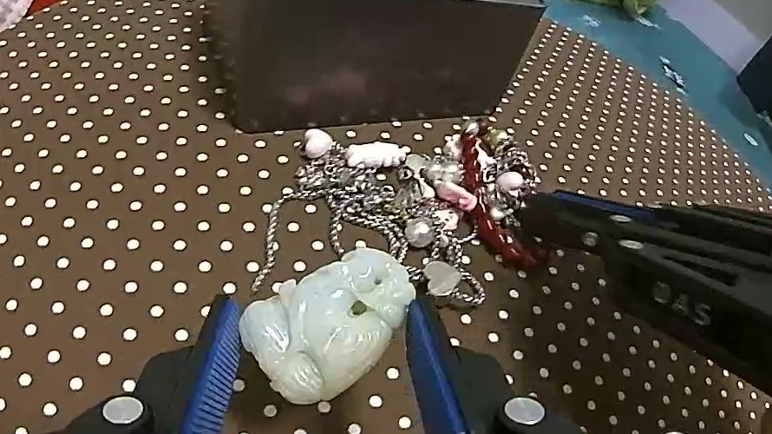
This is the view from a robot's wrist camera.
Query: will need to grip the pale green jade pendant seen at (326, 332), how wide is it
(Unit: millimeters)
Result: 27
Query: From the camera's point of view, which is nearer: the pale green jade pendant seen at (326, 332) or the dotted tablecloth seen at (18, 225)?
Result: pale green jade pendant
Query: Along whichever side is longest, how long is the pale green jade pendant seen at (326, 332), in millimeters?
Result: 41
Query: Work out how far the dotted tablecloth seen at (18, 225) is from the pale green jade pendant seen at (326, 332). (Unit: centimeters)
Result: 12.3
